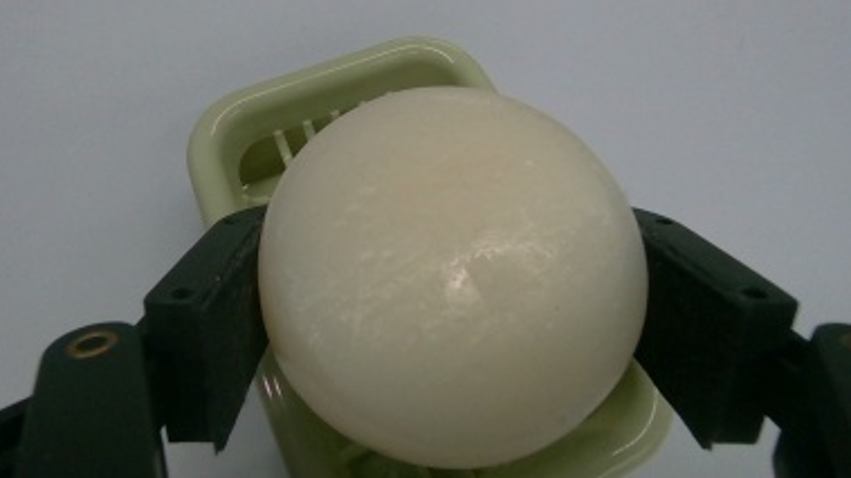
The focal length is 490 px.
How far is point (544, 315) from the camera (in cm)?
6.9
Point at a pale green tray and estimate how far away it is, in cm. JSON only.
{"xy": [254, 129], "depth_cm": 13.8}
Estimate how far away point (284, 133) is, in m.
0.143
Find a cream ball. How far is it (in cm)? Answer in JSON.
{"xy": [452, 261], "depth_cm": 7.0}
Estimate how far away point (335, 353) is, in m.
0.070
